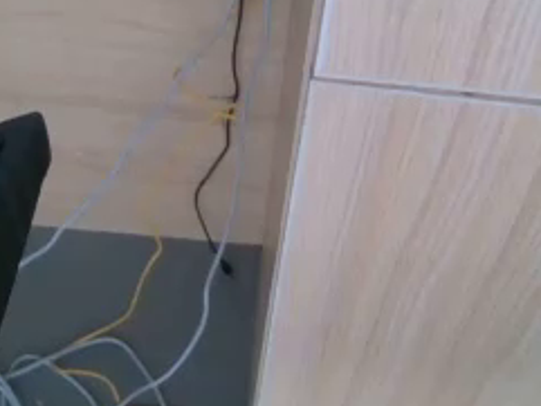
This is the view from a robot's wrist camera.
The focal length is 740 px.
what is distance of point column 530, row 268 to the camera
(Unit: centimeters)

56.9

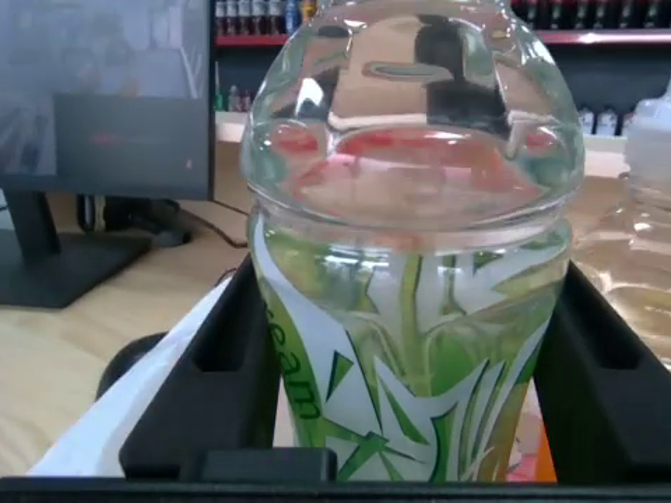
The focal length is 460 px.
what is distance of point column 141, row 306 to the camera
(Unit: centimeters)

50.5

